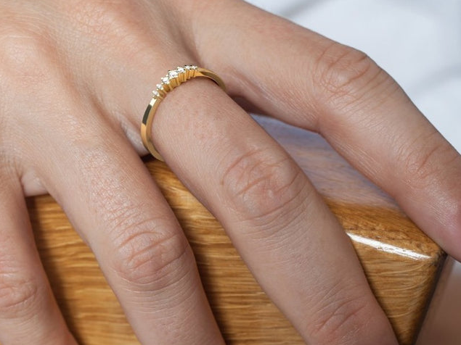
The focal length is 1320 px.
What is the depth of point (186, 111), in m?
0.253
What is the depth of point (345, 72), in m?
0.262
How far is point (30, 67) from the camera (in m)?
0.260
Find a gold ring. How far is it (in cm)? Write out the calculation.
Position in the image: (162, 93)
Endpoints: (141, 140), (196, 66)
Apparent size = √((196 - 141)² + (140 - 66)²) = 92 px
Actual size ≈ 1.8 cm
Depth = focal length · actual size / apparent size = 1320 · 1.8 / 92 = 25.8 cm
